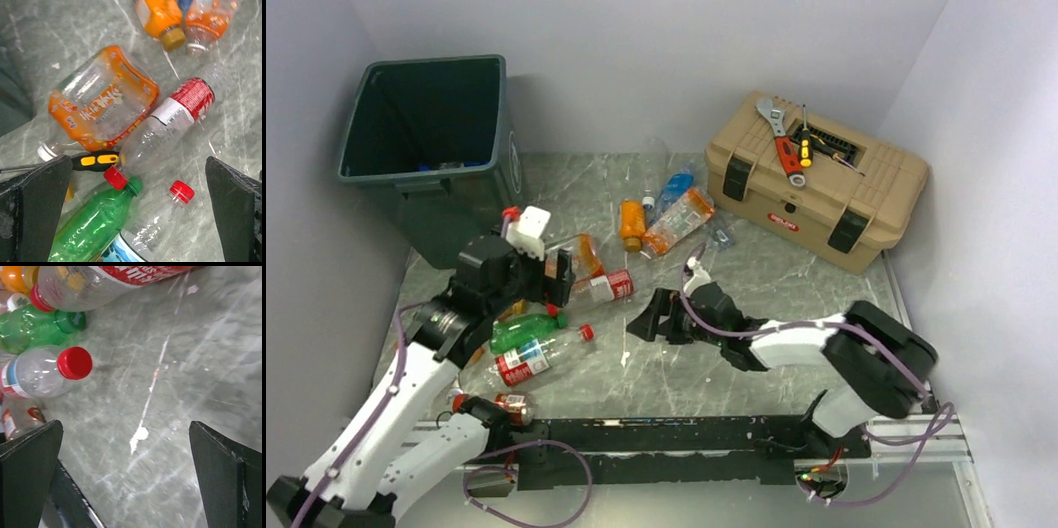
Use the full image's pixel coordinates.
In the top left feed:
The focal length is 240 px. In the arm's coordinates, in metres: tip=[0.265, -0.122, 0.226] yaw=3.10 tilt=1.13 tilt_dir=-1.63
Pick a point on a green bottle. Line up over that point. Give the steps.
Green bottle: at (91, 223)
Where the gripper would land: (139, 177)
Error right in the image: about -0.060 m
Error up in the image: about -0.060 m
Image right, in the arm's axes = (cos(yaw), sin(yaw)) = (cos(3.10), sin(3.10)) = (-0.999, 0.042)
Image up, in the arm's axes = (-sin(yaw), cos(yaw)) = (-0.042, -0.999)
Move = error right * image right + error up * image up = -0.060 * (-0.999, 0.042) + (-0.060) * (-0.042, -0.999) = (0.062, 0.057) m
Goal = tip + move = (0.265, -0.122) + (0.062, 0.057) = (0.327, -0.065) m
Distance to move = sqrt(0.062^2 + 0.057^2) = 0.084 m
Lined up before moving (within 0.02 m)? 0.084 >= 0.02, so no
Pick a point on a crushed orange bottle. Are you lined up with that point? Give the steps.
Crushed orange bottle: at (102, 104)
Where the gripper would land: (139, 177)
Error right in the image: about -0.054 m
Error up in the image: about 0.100 m
Image right, in the arm's axes = (cos(yaw), sin(yaw)) = (cos(3.10), sin(3.10)) = (-0.999, 0.042)
Image up, in the arm's axes = (-sin(yaw), cos(yaw)) = (-0.042, -0.999)
Move = error right * image right + error up * image up = -0.054 * (-0.999, 0.042) + 0.100 * (-0.042, -0.999) = (0.050, -0.102) m
Goal = tip + move = (0.265, -0.122) + (0.050, -0.102) = (0.315, -0.224) m
Distance to move = sqrt(0.050^2 + (-0.102)^2) = 0.114 m
Lined up (within 0.02 m)? 0.114 >= 0.02, so no
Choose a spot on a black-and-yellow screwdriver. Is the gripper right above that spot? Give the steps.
Black-and-yellow screwdriver: at (91, 161)
Where the gripper would land: (139, 177)
Error right in the image: about -0.069 m
Error up in the image: about 0.022 m
Image right, in the arm's axes = (cos(yaw), sin(yaw)) = (cos(3.10), sin(3.10)) = (-0.999, 0.042)
Image up, in the arm's axes = (-sin(yaw), cos(yaw)) = (-0.042, -0.999)
Move = error right * image right + error up * image up = -0.069 * (-0.999, 0.042) + 0.022 * (-0.042, -0.999) = (0.068, -0.025) m
Goal = tip + move = (0.265, -0.122) + (0.068, -0.025) = (0.333, -0.147) m
Distance to move = sqrt(0.068^2 + (-0.025)^2) = 0.072 m
Lined up (within 0.02 m)? 0.072 >= 0.02, so no
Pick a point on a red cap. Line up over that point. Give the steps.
Red cap: at (182, 191)
Where the gripper would land: (139, 177)
Error right in the image: about 0.057 m
Error up in the image: about -0.019 m
Image right, in the arm's axes = (cos(yaw), sin(yaw)) = (cos(3.10), sin(3.10)) = (-0.999, 0.042)
Image up, in the arm's axes = (-sin(yaw), cos(yaw)) = (-0.042, -0.999)
Move = error right * image right + error up * image up = 0.057 * (-0.999, 0.042) + (-0.019) * (-0.042, -0.999) = (-0.056, 0.021) m
Goal = tip + move = (0.265, -0.122) + (-0.056, 0.021) = (0.209, -0.101) m
Distance to move = sqrt((-0.056)^2 + 0.021^2) = 0.060 m
Lined up before moving (within 0.02 m)? 0.060 >= 0.02, so no
